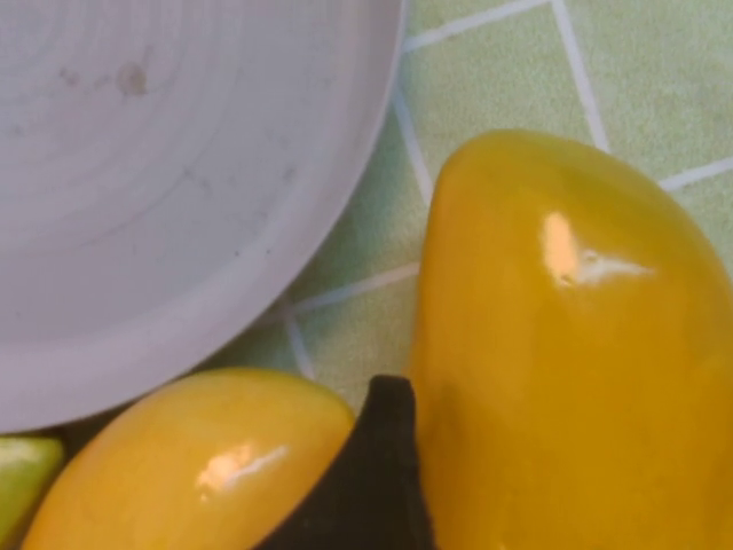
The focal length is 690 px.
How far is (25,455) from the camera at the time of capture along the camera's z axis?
5.68 inches

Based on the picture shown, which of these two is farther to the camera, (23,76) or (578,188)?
(23,76)

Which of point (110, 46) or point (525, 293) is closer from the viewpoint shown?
point (525, 293)

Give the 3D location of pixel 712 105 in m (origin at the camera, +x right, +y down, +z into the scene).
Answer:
(0.076, -0.039, 0.151)

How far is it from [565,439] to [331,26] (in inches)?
3.89

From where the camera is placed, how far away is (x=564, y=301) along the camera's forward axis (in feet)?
0.350

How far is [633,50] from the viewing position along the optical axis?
0.151 meters

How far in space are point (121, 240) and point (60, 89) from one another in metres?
0.037

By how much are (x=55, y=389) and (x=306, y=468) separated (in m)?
0.067

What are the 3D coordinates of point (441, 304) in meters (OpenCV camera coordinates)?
(0.014, 0.003, 0.119)

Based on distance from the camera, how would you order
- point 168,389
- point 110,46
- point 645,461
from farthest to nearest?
point 110,46, point 168,389, point 645,461

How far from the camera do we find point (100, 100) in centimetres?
15.8

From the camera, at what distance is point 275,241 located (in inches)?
6.07

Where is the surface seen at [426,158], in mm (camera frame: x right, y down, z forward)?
(14, -28, 156)

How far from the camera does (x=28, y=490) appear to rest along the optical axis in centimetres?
14.3

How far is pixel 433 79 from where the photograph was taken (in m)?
0.155

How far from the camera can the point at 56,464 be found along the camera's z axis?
147mm

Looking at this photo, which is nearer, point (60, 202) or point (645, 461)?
point (645, 461)

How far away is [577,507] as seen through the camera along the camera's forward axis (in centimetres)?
10.5

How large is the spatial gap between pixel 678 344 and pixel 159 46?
0.123 m

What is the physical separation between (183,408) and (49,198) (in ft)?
0.218

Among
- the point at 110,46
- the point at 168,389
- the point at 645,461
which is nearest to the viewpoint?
the point at 645,461
